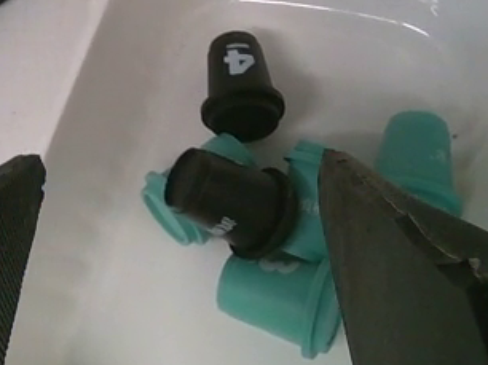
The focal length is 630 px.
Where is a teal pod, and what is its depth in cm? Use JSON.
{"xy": [184, 231], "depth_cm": 26.0}
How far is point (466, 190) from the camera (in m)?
0.24
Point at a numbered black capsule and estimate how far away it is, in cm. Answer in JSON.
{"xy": [244, 107], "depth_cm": 26.7}
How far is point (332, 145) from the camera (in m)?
0.28
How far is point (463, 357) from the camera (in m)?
0.07
